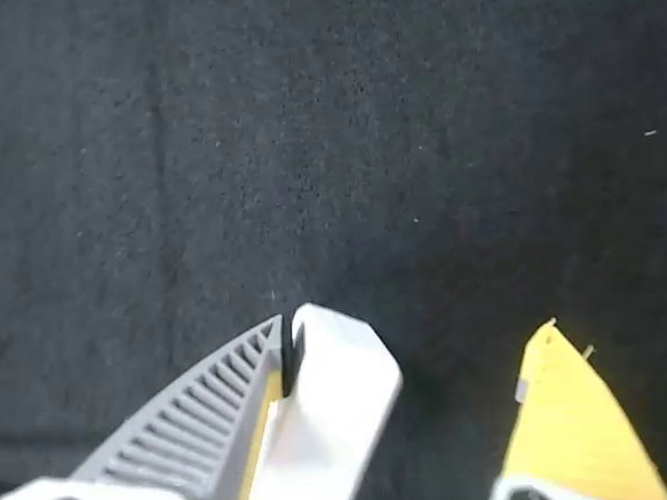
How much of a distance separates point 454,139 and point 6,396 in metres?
0.14

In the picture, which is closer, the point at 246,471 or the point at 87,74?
the point at 246,471

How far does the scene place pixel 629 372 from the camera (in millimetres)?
125

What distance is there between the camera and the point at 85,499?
0.07 m

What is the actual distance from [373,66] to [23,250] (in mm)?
106

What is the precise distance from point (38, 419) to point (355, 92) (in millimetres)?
120

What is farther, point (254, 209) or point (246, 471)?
point (254, 209)

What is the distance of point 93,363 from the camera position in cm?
13.6

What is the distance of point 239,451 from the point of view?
9.0 centimetres

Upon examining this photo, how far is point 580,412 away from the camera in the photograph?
9.6 centimetres

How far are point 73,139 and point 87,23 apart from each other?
0.105 feet

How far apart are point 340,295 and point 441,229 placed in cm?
3.0

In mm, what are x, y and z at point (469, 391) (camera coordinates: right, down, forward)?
(33, 34, 127)

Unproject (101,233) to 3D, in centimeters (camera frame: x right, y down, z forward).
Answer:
(-6.2, -0.4, 13.8)

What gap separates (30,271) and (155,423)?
0.08 meters

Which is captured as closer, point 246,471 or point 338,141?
point 246,471

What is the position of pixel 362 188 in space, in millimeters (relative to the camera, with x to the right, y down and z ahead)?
(7, -16, 132)

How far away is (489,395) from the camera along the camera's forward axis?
12.7 cm

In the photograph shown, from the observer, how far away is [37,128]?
141 millimetres

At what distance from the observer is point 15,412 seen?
13.8cm

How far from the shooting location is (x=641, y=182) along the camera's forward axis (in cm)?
12.7
